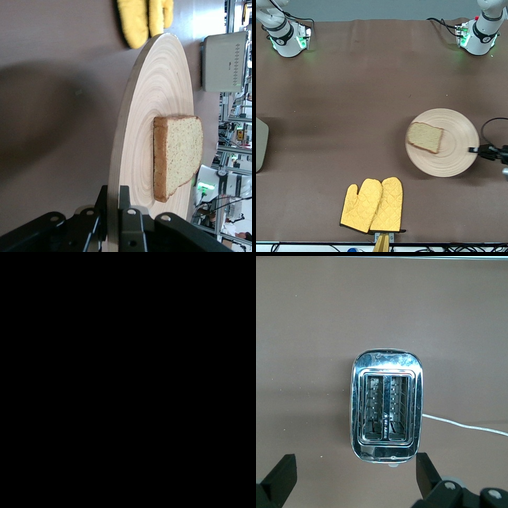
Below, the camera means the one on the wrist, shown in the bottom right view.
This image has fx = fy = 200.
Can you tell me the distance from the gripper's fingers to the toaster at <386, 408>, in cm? 26.6 cm.
